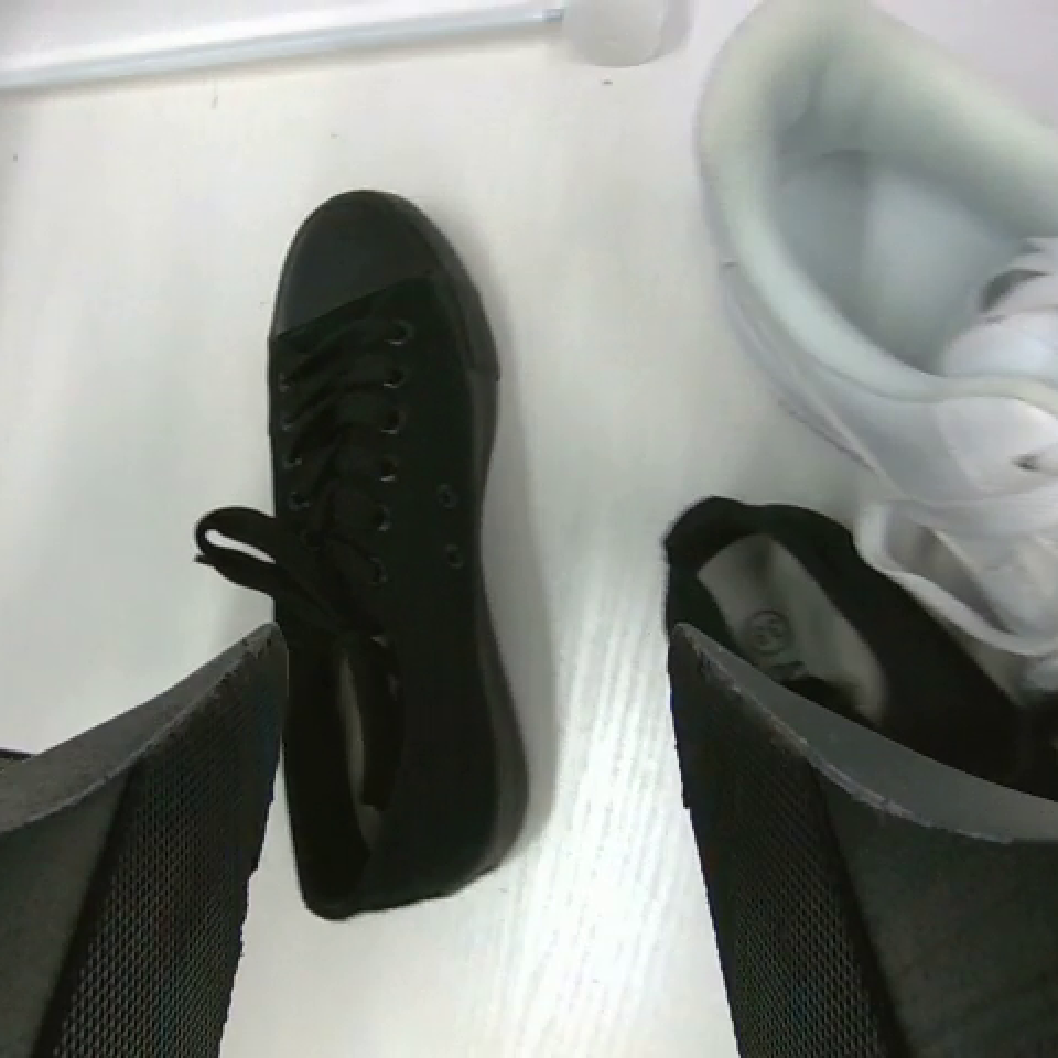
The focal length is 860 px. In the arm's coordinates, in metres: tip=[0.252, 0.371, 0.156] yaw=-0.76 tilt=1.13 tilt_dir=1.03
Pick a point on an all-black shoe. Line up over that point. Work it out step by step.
All-black shoe: pixel (380, 552)
Where the gripper would land: (664, 683)
Gap right in the image ≈ -0.076 m
Gap up in the image ≈ 0.041 m
Image right, in the arm's axes = (cos(yaw), sin(yaw)) = (cos(-0.76), sin(-0.76)) = (0.725, -0.689)
Image up, in the arm's axes = (-sin(yaw), cos(yaw)) = (0.689, 0.725)
Move = gap right × image right + gap up × image up = -0.076 × (0.725, -0.689) + 0.041 × (0.689, 0.725) = (-0.027, 0.082) m
Goal = tip + move = (0.252, 0.371) + (-0.027, 0.082) = (0.225, 0.453) m
Distance to move = √((-0.027)² + 0.082²) = 0.086 m
Lined up already (within 0.02 m)? 0.086 ≥ 0.02, so no
